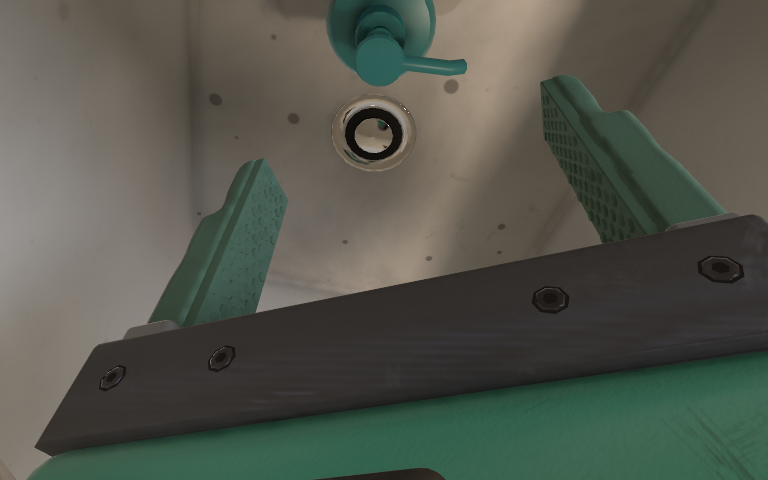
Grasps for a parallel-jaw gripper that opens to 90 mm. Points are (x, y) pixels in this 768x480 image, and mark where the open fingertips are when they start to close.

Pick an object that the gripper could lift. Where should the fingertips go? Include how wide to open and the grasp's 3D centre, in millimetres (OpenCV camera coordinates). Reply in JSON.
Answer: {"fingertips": [[402, 0], [408, 74]], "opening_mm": 39, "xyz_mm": [12, -111, 240]}

